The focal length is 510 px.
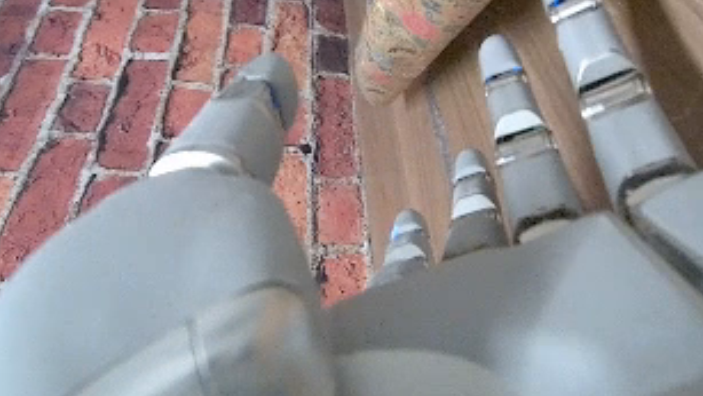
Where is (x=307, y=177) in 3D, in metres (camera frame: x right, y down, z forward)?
(-0.055, -0.028, 0.677)

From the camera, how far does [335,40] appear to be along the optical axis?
2.759 ft

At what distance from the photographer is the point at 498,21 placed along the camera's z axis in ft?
0.92

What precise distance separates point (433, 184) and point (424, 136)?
0.142 ft

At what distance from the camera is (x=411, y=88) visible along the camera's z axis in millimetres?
456

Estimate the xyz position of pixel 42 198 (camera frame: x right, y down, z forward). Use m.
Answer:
(-0.353, -0.004, 0.615)

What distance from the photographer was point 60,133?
66.7 cm

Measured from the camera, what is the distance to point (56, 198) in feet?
2.02

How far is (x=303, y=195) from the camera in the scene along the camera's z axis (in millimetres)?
660

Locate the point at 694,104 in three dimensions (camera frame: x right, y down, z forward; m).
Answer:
(0.104, -0.026, 0.146)

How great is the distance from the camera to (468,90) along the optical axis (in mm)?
324

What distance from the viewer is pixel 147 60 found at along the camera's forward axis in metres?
0.76

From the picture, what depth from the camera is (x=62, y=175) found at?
2.086ft

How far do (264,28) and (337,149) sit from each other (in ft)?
0.85

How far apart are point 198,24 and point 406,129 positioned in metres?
0.49
